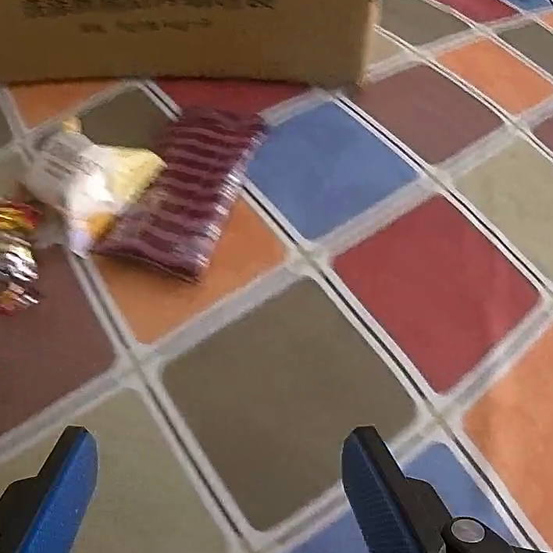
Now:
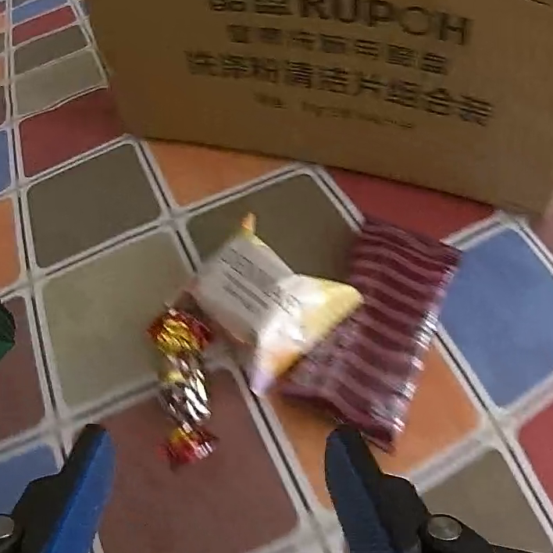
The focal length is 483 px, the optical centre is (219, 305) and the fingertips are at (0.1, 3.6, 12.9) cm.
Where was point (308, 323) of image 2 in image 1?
[113, 185]
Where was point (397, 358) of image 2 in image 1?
[201, 207]
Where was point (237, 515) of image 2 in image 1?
[64, 360]
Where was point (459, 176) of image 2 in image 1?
[264, 59]
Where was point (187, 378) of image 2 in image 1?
[9, 245]
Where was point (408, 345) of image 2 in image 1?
[212, 195]
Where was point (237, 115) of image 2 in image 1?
[72, 48]
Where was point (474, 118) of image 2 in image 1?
[261, 3]
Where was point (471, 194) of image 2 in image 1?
[283, 76]
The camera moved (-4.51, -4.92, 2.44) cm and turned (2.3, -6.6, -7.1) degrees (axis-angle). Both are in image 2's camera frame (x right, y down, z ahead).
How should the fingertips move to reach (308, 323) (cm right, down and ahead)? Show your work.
Same point in image 1: (113, 185)
Lens distortion: small
With the camera's turn undone = (113, 185) rotated by (-2.3, 6.6, 7.1) degrees = (185, 199)
Shift in y = 199 − 323 = -124 px
Pixels from centre = 199 − 305 = -106 px
Depth = (focal length × move down − pixels from centre × move ahead) / shift = (483 × (-4.92) − (-106) × 2.44) / (-124) = (-2376.36 − (-258.64)) / (-124) = -2117.72 / (-124) = 17.1 cm
Right of the camera = (x − centre x) × depth / focal length = (308 − 219) × 17.1 / 483 = 3.2 cm
Down from the camera = (y − centre y) × depth / focal length = (323 − 305) × 17.1 / 483 = 0.6 cm
From the fingertips = (right, down, depth) − fingertips = (3.2, 0.6, 17.1) − (0.1, 3.6, 12.9) = (3.1, -3.0, 4.2) cm
Between the fingers? no
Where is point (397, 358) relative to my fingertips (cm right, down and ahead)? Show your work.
Same point in image 1: (201, 207)
Lens distortion: too large to triangulate
Estimated depth ≈ 16.4 cm
Right of the camera ≈ 6.4 cm
Down from the camera ≈ 1.9 cm
From the fingertips = (right, down, depth) − fingertips = (6.4, 1.9, 16.4) − (0.1, 3.6, 12.9) = (6.3, -1.7, 3.5) cm
Between the fingers? no
